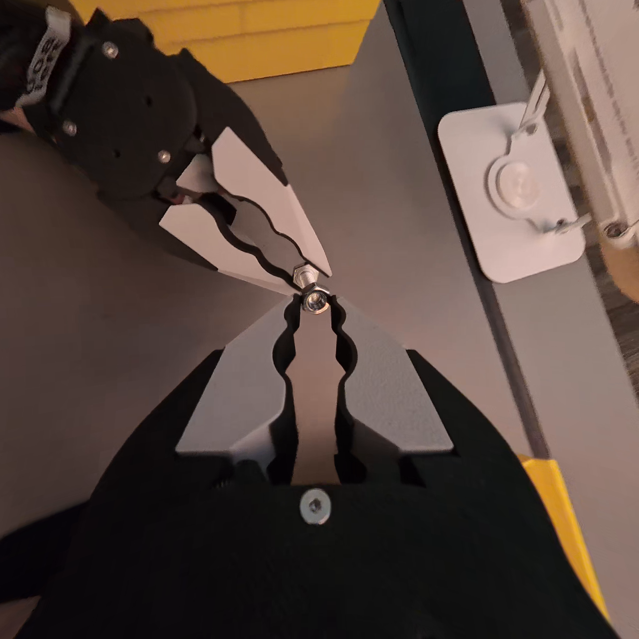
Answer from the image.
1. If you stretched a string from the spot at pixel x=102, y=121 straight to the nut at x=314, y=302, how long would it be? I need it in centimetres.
Measured point to point, the spot at pixel x=102, y=121 and the nut at x=314, y=302 are 13.5 cm apart.
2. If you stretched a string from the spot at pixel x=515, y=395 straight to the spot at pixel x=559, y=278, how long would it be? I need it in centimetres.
Measured point to point, the spot at pixel x=515, y=395 and the spot at pixel x=559, y=278 are 16.8 cm apart.
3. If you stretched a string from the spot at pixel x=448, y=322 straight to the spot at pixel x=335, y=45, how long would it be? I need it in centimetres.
Measured point to point, the spot at pixel x=448, y=322 and the spot at pixel x=335, y=45 are 33.1 cm apart.
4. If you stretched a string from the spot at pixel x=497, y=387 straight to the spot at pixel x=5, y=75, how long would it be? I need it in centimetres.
Measured point to point, the spot at pixel x=497, y=387 and the spot at pixel x=5, y=75 are 42.3 cm apart.
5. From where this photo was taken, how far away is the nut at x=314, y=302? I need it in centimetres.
Along the camera's viewing axis, the nut at x=314, y=302 is 15.0 cm out.
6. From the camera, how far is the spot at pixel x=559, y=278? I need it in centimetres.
The spot at pixel x=559, y=278 has a depth from the camera of 35.4 cm.
